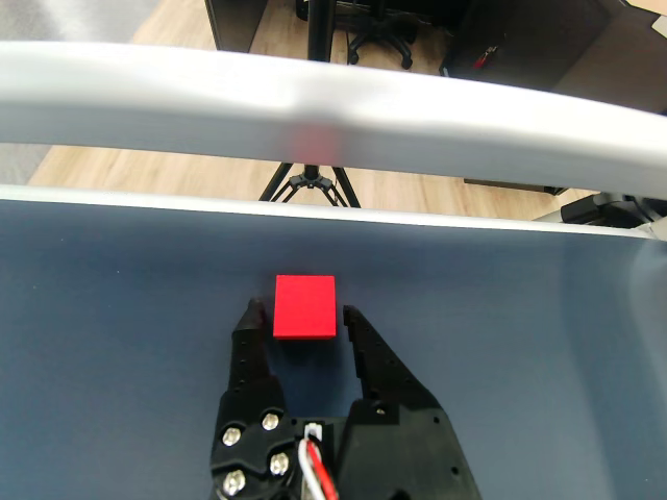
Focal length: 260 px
| the cube located at (304, 306) depth (from camera) | 13.4 centimeters. |
| pixel (289, 303) depth from viewpoint | 13.4 centimeters. |
| pixel (357, 42) depth | 143.4 centimeters. |
